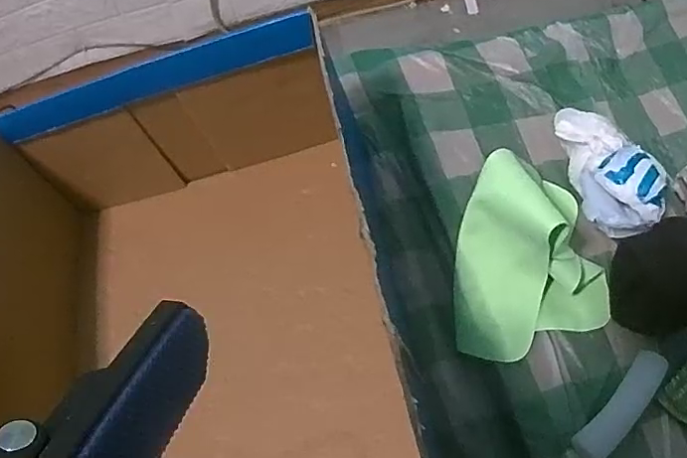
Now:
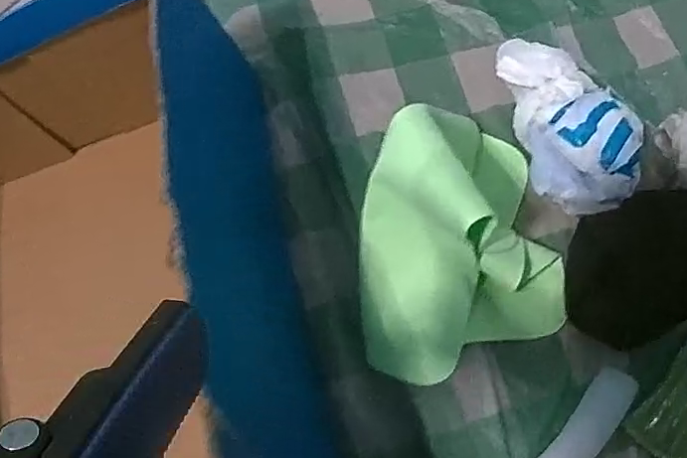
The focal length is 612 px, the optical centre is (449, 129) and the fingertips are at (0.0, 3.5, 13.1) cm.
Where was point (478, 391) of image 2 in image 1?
[547, 367]
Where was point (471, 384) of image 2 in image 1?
[542, 362]
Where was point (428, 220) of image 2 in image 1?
[512, 233]
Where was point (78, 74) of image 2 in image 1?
[210, 114]
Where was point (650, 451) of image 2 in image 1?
[679, 418]
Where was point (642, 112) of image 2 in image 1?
[664, 165]
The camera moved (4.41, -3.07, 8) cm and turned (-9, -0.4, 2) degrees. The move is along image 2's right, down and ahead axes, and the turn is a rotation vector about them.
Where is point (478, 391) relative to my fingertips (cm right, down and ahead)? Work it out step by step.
Match in image 1: (547, 367)
Lens distortion: significant, but it mostly cancels in the depth
Corrected for the turn = (547, 367) rotated by (9, 0.4, -2) degrees = (553, 259)
Disparity in y = 259 − 391 = -132 px
Pixels from centre = 259 − 129 = 130 px
Depth = (focal length × move down − pixels from centre × move ahead) / disparity = (612 × (-3.07) − 130 × 8) / (-132) = (-1878.84 − 1040) / (-132) = -2918.84 / (-132) = 22.1 cm
Right of the camera ≈ 1.1 cm
Down from the camera ≈ 10.2 cm
Offset = (right, down, depth) − fingertips = (1.1, 10.2, 22.1) − (0.0, 3.5, 13.1) = (1.1, 6.7, 9.0) cm
Between the fingers? no
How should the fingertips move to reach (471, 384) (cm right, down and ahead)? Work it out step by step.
Match in image 1: (542, 362)
Lens distortion: significant, but it mostly cancels in the depth
Corrected for the turn = (542, 362) rotated by (9, 0.4, -2) degrees = (548, 254)
Disparity in y = 254 − 384 = -130 px
Pixels from centre = 254 − 129 = 125 px
Depth = (focal length × move down − pixels from centre × move ahead) / disparity = (612 × (-3.07) − 125 × 8) / (-130) = (-1878.84 − 1000) / (-130) = -2878.84 / (-130) = 22.1 cm
Right of the camera ≈ 0.9 cm
Down from the camera ≈ 9.9 cm
Offset = (right, down, depth) − fingertips = (0.9, 9.9, 22.1) − (0.0, 3.5, 13.1) = (0.9, 6.4, 9.0) cm
Between the fingers? no
